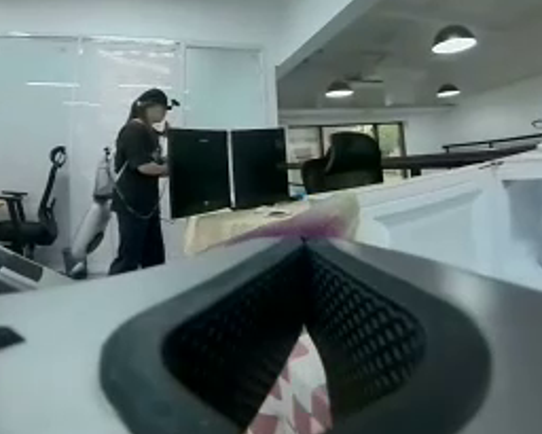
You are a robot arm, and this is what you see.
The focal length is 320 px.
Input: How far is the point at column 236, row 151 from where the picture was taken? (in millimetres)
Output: 1910
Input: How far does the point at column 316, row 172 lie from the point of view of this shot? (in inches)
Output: 50.1
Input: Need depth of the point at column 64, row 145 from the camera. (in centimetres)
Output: 287.6
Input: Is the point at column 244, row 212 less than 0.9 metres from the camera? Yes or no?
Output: no
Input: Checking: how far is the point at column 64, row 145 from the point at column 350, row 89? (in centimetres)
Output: 452.4
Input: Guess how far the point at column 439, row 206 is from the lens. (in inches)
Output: 18.4
